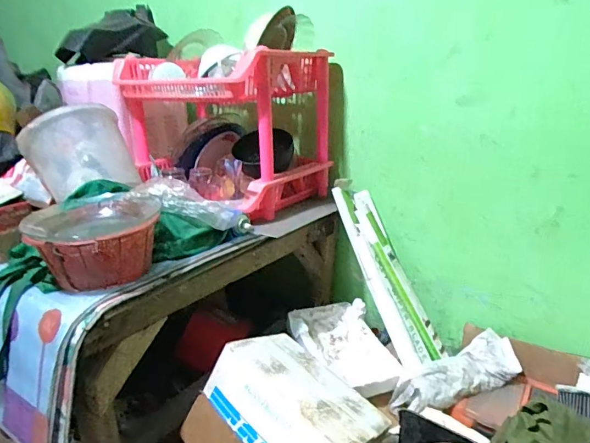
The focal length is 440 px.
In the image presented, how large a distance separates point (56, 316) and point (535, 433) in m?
0.787

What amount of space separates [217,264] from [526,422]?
1.997 feet

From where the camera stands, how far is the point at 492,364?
37.11 inches

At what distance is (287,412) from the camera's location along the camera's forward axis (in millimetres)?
668

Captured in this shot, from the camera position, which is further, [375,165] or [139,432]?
[375,165]

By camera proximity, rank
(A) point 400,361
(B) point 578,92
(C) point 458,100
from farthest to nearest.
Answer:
(A) point 400,361 → (C) point 458,100 → (B) point 578,92

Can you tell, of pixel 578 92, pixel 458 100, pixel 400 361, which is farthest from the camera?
pixel 400 361

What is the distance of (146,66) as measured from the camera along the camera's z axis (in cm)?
106.8

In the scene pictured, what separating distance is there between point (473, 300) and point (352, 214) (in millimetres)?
347

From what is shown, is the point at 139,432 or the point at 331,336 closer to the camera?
the point at 139,432

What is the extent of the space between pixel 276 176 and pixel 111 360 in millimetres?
481

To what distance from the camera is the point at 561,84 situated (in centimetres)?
82.6

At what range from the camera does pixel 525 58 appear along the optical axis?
0.843 meters

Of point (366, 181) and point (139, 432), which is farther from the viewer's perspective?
point (366, 181)

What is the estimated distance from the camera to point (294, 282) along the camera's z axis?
131.1 centimetres

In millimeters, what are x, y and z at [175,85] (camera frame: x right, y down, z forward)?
(-262, -298, 957)

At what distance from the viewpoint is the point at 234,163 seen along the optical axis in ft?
2.853

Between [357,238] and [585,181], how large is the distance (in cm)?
46.3

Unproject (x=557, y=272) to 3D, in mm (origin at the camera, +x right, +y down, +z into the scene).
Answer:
(546, 107, 911)

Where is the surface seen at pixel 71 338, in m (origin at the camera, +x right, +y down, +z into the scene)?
(-0.310, 0.162, 0.605)

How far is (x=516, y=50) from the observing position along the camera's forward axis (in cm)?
84.6

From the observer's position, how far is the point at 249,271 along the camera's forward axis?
0.903 meters

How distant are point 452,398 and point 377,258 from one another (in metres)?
0.325
